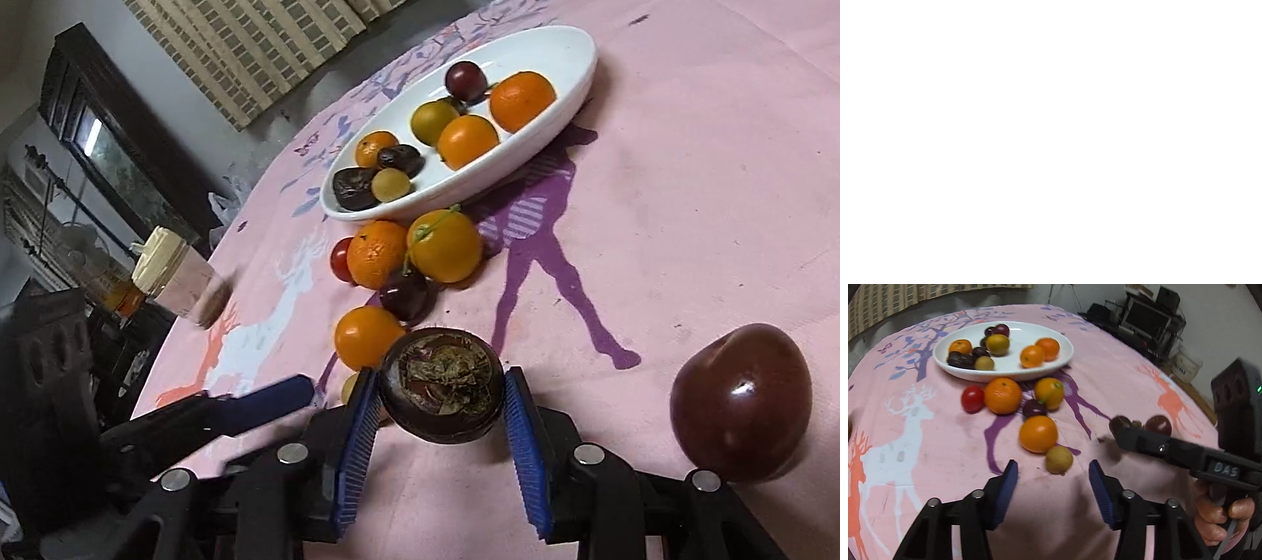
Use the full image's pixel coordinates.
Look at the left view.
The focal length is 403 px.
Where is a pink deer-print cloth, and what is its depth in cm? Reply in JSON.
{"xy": [733, 159], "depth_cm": 14.4}
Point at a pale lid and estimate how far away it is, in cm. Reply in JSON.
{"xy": [169, 268], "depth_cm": 37.7}
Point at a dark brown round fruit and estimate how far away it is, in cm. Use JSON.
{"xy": [442, 384], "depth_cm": 10.8}
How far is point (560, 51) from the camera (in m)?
0.292
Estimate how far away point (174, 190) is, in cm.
141.0
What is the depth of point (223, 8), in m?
0.973
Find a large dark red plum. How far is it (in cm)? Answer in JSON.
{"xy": [739, 403], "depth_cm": 6.8}
